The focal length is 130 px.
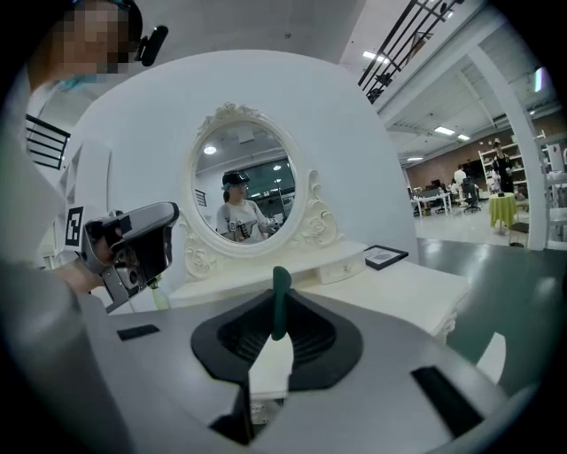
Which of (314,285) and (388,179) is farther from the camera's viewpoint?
(388,179)

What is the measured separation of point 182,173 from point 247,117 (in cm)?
39.0

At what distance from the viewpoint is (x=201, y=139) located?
492 mm

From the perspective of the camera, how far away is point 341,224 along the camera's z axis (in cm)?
55.0

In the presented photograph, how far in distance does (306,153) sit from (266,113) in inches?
10.88

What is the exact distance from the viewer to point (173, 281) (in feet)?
1.616

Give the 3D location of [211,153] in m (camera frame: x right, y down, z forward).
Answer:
(-0.347, -0.328, 0.530)

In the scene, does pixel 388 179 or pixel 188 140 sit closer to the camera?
pixel 188 140

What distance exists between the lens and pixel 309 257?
0.473 metres

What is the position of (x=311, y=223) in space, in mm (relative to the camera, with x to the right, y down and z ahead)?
(100, -6, 522)

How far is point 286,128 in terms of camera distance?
1.723 ft

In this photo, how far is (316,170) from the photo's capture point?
1.737 ft

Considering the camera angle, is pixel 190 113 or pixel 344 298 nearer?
pixel 344 298

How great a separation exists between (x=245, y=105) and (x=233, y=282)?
2.466 feet

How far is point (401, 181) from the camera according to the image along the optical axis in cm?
60.1

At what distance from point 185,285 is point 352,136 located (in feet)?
3.459

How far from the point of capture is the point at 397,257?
395 mm

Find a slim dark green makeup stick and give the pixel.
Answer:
[281, 288]
